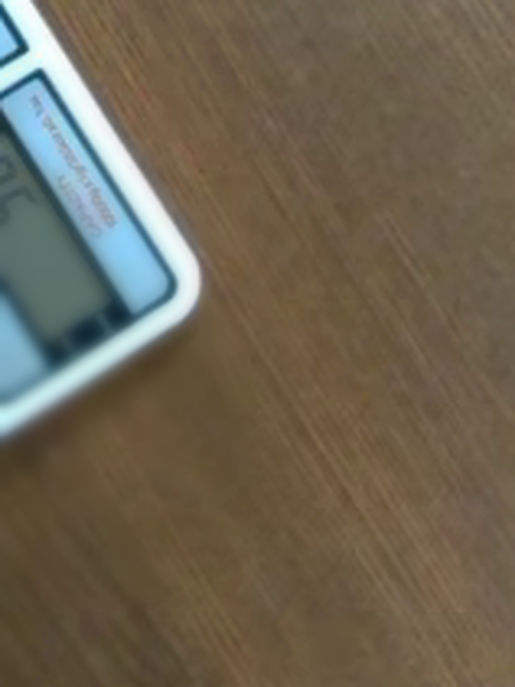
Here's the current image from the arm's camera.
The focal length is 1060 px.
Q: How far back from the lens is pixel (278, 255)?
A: around 28.3 centimetres
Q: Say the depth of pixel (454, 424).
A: around 28.7 centimetres
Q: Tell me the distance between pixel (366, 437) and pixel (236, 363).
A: around 4.0 centimetres
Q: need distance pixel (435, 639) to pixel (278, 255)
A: around 10.8 centimetres
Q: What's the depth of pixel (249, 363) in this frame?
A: around 28.6 centimetres
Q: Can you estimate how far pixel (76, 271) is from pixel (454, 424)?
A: around 10.7 centimetres
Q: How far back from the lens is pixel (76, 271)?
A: around 26.7 centimetres
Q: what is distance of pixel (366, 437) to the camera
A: around 28.7 centimetres
